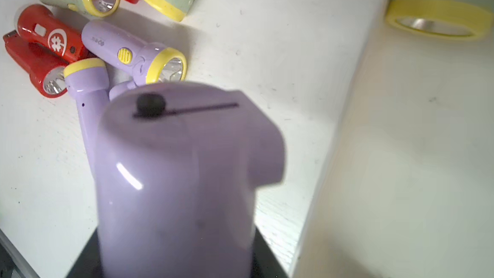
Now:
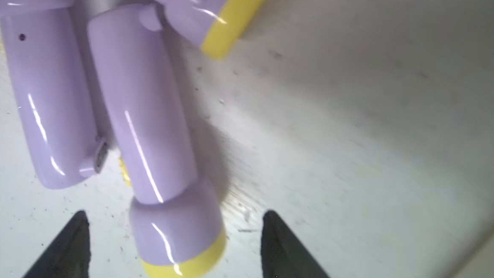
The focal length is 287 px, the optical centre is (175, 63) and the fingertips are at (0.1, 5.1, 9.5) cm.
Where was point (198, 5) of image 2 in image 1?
[140, 74]
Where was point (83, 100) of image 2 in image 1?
[112, 134]
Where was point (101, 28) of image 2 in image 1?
[112, 94]
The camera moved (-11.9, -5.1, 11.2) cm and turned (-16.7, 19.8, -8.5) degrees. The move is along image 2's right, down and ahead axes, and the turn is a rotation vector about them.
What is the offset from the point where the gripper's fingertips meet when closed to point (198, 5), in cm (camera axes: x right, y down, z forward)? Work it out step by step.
Same point in image 1: (140, 74)
Lens distortion: small
Without the rotation = (140, 74) rotated by (16.7, -19.8, 8.5) degrees = (32, -30)
Disparity in x = 32 - 198 = -166 px
Pixels from centre = 32 - 175 = -143 px
Depth = (focal length × move right - pixels from centre × move ahead) / disparity = (287 × (-11.9) - (-143) × 11.2) / (-166) = (-3415.3 - (-1601.6)) / (-166) = -1813.7 / (-166) = 10.9 cm
Right of the camera = (x - centre x) × depth / focal length = (198 - 175) × 10.9 / 287 = 0.9 cm
Down from the camera = (y - centre y) × depth / focal length = (5 - 63) × 10.9 / 287 = -2.2 cm
From the fingertips = (right, down, depth) - fingertips = (0.9, -2.2, 10.9) - (0.1, 5.1, 9.5) = (0.8, -7.3, 1.4) cm
Would closing now pinch that exact spot? no
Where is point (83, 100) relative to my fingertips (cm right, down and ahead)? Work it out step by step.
Same point in image 1: (112, 134)
Lens distortion: small
Without the rotation = (112, 134) rotated by (16.7, -19.8, 8.5) degrees = (-8, 33)
Disparity in x = -8 - 83 = -91 px
Pixels from centre = -8 - 175 = -183 px
Depth = (focal length × move right - pixels from centre × move ahead) / disparity = (287 × (-11.9) - (-183) × 11.2) / (-91) = (-3415.3 - (-2049.6)) / (-91) = -1365.7 / (-91) = 15.0 cm
Right of the camera ≈ -4.8 cm
Down from the camera ≈ 1.8 cm
From the fingertips = (right, down, depth) - fingertips = (-4.8, 1.8, 15.0) - (0.1, 5.1, 9.5) = (-4.9, -3.3, 5.5) cm
Would closing now pinch that exact spot? no
